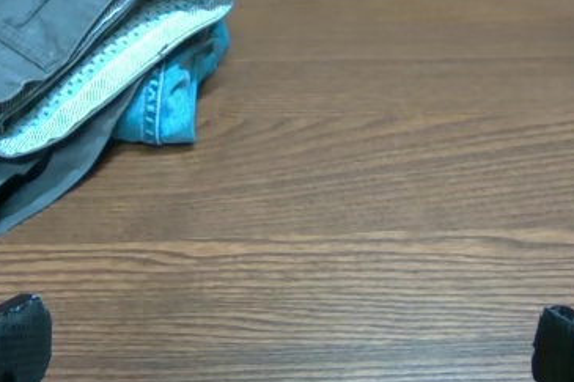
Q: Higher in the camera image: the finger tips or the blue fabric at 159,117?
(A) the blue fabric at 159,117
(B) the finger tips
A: A
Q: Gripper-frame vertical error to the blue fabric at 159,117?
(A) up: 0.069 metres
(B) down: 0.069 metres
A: B
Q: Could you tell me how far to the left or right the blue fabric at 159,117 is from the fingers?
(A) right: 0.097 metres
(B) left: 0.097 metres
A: B
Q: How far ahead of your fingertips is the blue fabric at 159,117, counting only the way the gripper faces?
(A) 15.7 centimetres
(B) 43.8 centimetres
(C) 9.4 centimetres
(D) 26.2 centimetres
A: D
